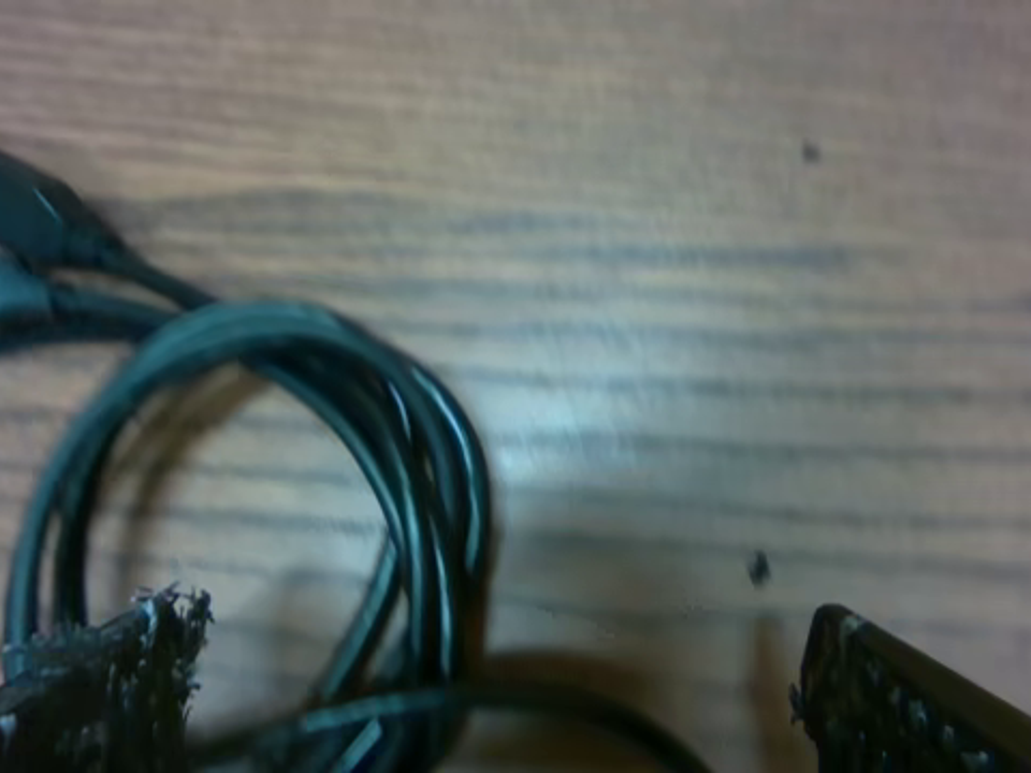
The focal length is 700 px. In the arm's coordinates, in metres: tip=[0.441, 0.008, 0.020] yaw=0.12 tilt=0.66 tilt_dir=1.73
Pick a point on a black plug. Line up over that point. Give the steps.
Black plug: pixel (20, 205)
Going straight down, the gripper lands at: (512, 618)
Error right in the image ~ -0.101 m
Error up in the image ~ 0.080 m
Image right, in the arm's axes = (cos(yaw), sin(yaw)) = (cos(0.12), sin(0.12)) = (0.993, 0.120)
Image up, in the arm's axes = (-sin(yaw), cos(yaw)) = (-0.120, 0.993)
Move = error right * image right + error up * image up = -0.101 * (0.993, 0.120) + 0.080 * (-0.120, 0.993) = (-0.110, 0.067) m
New position = tip + move = (0.441, 0.008) + (-0.110, 0.067) = (0.331, 0.075) m
Length of the move = sqrt((-0.110)**2 + 0.067**2) = 0.129 m
Already lined up (within 0.02 m)? 0.129 >= 0.02, so no
